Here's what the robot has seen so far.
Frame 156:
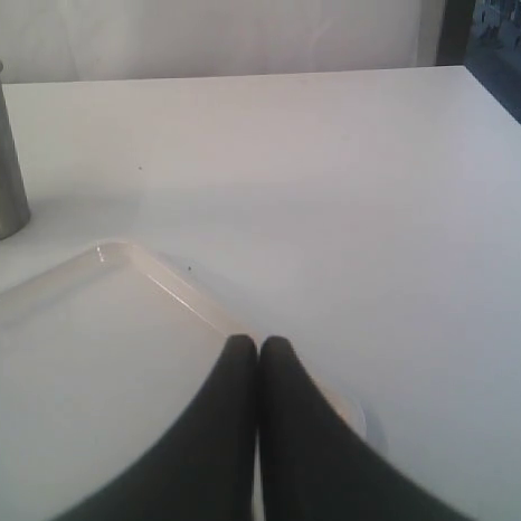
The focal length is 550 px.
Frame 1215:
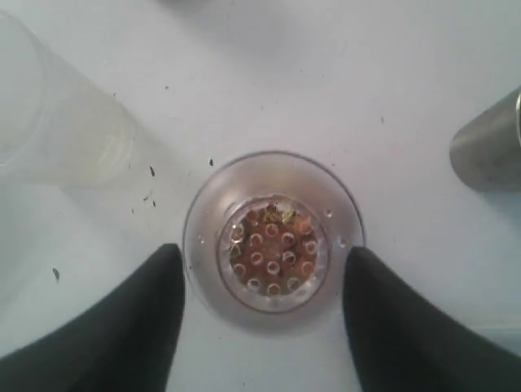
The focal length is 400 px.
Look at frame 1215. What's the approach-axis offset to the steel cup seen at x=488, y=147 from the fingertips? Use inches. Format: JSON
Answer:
{"answer_in": 6.3}
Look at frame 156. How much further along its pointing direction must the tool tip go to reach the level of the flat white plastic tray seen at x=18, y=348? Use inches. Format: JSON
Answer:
{"answer_in": 7.8}
